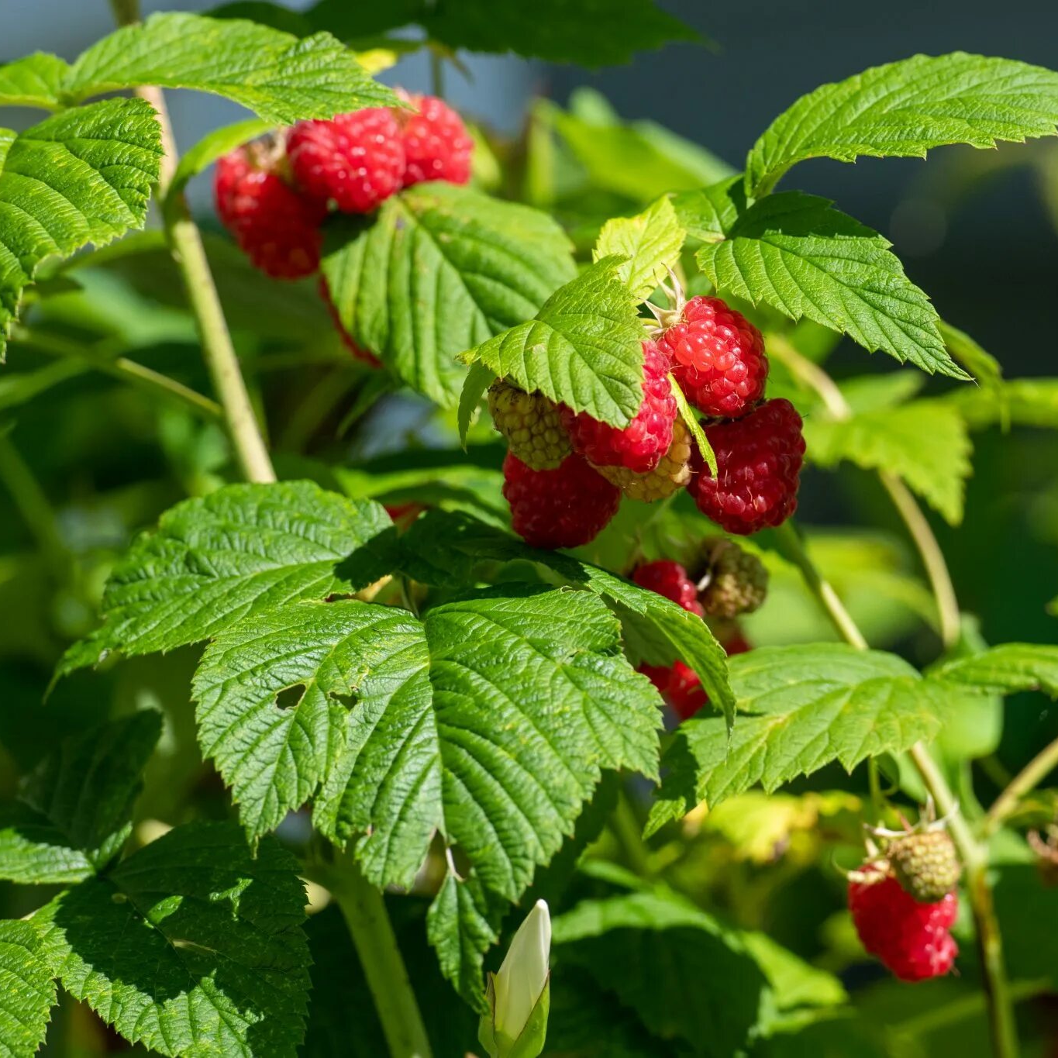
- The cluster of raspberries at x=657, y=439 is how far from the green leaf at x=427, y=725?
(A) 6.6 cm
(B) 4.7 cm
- B
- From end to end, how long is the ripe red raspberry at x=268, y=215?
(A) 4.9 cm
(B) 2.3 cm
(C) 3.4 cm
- B
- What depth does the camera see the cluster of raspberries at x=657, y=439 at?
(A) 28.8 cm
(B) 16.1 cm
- A
